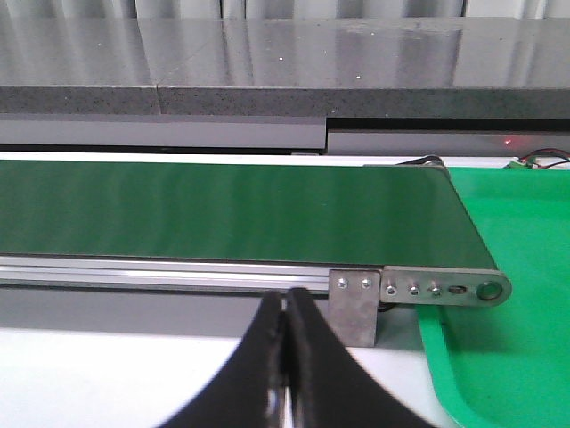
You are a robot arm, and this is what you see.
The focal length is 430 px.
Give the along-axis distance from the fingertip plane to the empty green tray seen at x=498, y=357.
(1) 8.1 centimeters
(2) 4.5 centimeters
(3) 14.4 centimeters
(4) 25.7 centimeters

3

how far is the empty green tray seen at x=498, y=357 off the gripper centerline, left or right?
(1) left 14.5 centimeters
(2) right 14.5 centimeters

2

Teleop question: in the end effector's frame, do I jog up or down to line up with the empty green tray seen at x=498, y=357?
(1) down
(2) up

1

